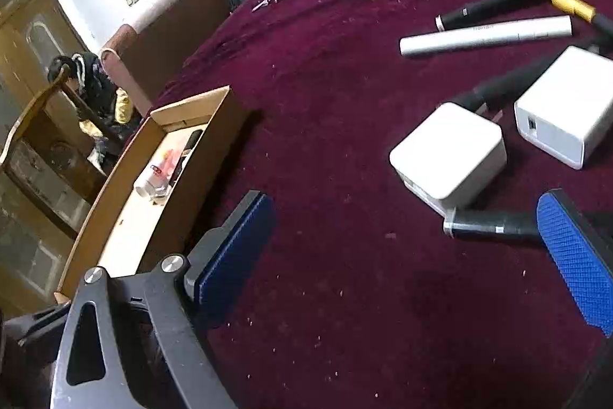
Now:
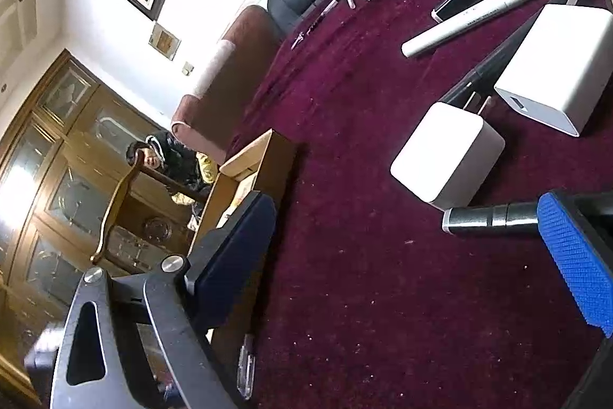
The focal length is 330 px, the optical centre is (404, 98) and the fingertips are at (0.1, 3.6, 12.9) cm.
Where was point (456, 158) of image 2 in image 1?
[473, 161]
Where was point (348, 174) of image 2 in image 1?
[317, 153]
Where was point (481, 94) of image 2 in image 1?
[490, 108]
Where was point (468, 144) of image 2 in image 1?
[487, 150]
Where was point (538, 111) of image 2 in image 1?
[554, 136]
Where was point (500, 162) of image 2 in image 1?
[500, 176]
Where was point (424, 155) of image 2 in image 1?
[432, 151]
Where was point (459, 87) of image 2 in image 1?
[470, 96]
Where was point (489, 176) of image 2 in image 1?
[488, 186]
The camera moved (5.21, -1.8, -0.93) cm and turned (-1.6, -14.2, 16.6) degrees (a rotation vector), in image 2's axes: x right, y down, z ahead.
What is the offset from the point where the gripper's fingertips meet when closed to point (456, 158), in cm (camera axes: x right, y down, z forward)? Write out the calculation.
Match in image 1: (473, 161)
Lens distortion: small
Without the rotation = (473, 161) rotated by (1.6, 14.2, -16.6) degrees = (579, 120)
Shift in x = 579 - 456 = 123 px
Pixels from centre = 579 - 404 = 175 px
Depth = (focal length * move right - pixels from centre * move ahead) / shift = (330 * 5.21 - 175 * (-0.93)) / 123 = (1719.3 - (-162.75)) / 123 = 1882.05 / 123 = 15.3 cm
Right of the camera = (x - centre x) * depth / focal length = (456 - 404) * 15.3 / 330 = 2.4 cm
Down from the camera = (y - centre y) * depth / focal length = (158 - 98) * 15.3 / 330 = 2.8 cm
From the fingertips = (right, down, depth) - fingertips = (2.4, 2.8, 15.3) - (0.1, 3.6, 12.9) = (2.3, -0.8, 2.4) cm
Between the fingers? no
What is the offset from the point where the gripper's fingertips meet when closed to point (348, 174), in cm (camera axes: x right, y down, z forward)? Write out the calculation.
Match in image 1: (317, 153)
Lens distortion: small
Without the rotation = (317, 153) rotated by (1.6, 14.2, -16.6) degrees = (417, 153)
Shift in x = 417 - 348 = 69 px
Pixels from centre = 417 - 404 = 13 px
Depth = (focal length * move right - pixels from centre * move ahead) / shift = (330 * 5.21 - 13 * (-0.93)) / 69 = (1719.3 - (-12.09)) / 69 = 1731.39 / 69 = 25.1 cm
Right of the camera: about -4.4 cm
Down from the camera: about 5.9 cm
From the fingertips = (right, down, depth) - fingertips = (-4.4, 5.9, 25.1) - (0.1, 3.6, 12.9) = (-4.5, 2.3, 12.2) cm
Between the fingers? no
